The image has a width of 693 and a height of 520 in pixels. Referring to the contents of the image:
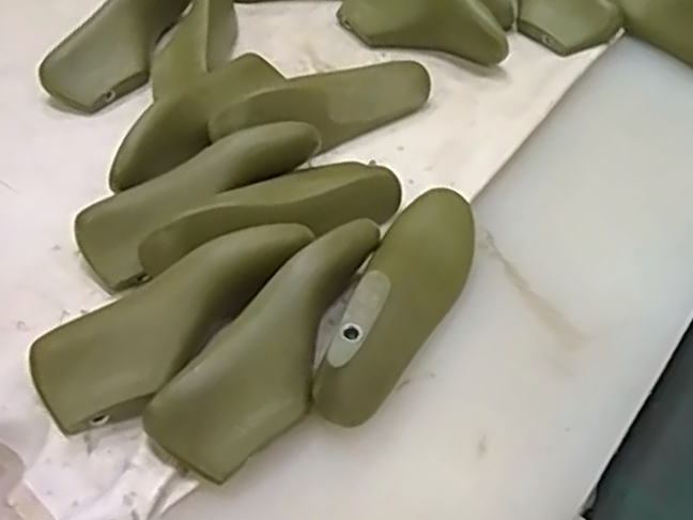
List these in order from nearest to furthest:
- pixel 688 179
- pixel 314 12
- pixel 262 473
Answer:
pixel 262 473, pixel 688 179, pixel 314 12

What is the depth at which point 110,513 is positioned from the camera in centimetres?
54.0

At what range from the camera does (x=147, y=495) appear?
1.806ft

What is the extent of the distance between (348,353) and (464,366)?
13.0cm

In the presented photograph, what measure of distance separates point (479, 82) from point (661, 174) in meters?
0.237

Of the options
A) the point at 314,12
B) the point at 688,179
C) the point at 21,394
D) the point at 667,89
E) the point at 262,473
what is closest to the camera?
the point at 262,473

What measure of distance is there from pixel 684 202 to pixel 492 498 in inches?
15.24

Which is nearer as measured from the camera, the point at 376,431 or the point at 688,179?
the point at 376,431

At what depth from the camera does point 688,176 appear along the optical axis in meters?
0.769

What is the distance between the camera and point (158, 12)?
3.151ft

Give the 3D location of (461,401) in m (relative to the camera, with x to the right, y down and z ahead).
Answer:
(0.093, 0.115, 0.599)

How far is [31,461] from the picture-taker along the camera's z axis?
591 millimetres

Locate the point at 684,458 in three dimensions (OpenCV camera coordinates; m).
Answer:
(0.280, 0.164, 0.614)

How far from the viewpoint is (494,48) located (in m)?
0.892

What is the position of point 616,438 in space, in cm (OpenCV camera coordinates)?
(21.0, 13.8, 57.6)

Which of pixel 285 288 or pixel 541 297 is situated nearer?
pixel 285 288

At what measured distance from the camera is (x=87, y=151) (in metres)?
0.857

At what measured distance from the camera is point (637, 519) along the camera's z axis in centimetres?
57.4

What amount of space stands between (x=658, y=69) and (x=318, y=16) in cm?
44.2

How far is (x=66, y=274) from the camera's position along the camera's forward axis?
0.716 m

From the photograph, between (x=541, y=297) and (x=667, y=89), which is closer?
(x=541, y=297)

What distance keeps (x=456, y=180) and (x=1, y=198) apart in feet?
1.609

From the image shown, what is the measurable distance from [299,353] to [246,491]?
0.366ft
